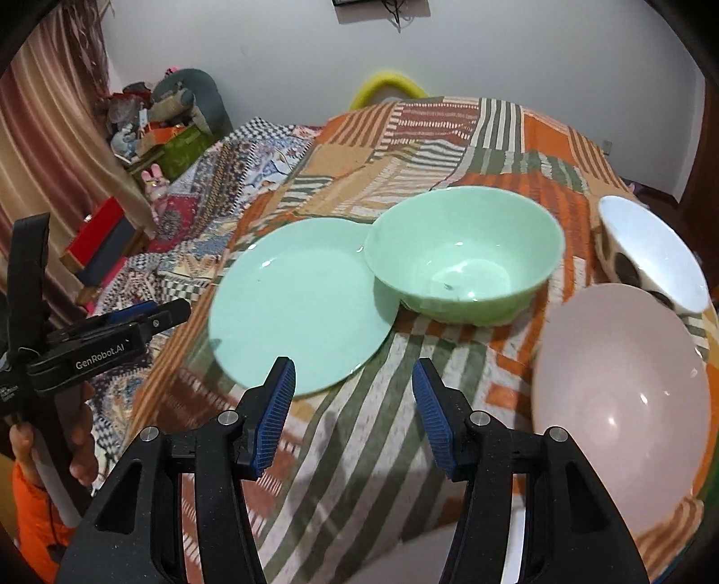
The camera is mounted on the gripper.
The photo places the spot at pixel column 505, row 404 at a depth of 5.3 inches.
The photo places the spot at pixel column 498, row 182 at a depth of 11.2 inches.
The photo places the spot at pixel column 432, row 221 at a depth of 9.0 inches.
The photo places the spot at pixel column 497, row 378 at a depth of 5.7 inches.
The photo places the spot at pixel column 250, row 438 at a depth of 2.7 inches.
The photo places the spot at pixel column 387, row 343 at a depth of 8.0 inches.
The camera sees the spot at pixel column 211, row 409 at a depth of 8.2 inches.
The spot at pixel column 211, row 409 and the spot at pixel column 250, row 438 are 7.0 inches apart.
